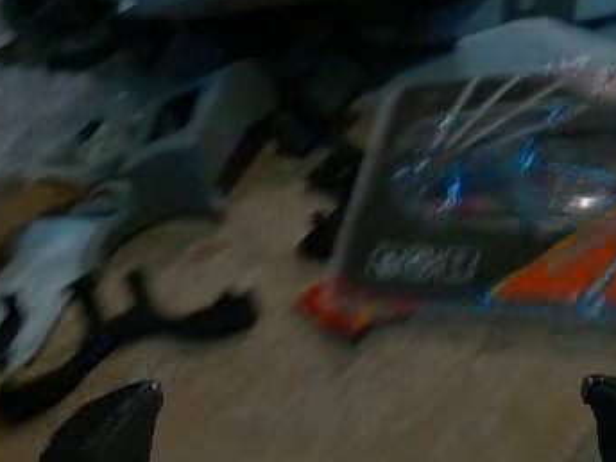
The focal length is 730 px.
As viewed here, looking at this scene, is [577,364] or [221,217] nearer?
[577,364]

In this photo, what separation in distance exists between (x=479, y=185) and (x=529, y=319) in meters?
0.056

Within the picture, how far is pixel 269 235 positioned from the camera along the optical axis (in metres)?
0.280

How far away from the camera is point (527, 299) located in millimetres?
209

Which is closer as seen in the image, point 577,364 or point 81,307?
point 577,364

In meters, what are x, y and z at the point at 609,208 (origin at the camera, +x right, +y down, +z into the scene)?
(0.089, -0.007, 0.218)

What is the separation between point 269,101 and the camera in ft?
1.147

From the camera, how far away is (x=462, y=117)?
0.263 m

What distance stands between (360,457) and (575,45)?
17.6 cm

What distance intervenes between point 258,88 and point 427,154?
115 mm

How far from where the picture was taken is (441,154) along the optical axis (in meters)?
0.257

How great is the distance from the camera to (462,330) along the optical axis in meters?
0.210

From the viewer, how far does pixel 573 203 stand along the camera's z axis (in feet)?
0.737

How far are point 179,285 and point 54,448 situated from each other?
0.620 ft

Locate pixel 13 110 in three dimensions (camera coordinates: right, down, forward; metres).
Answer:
(-0.143, -0.058, 0.365)

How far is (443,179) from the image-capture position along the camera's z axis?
9.84 inches

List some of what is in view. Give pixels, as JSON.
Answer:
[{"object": "clear package", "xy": [534, 206]}]

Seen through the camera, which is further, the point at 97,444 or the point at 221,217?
the point at 221,217
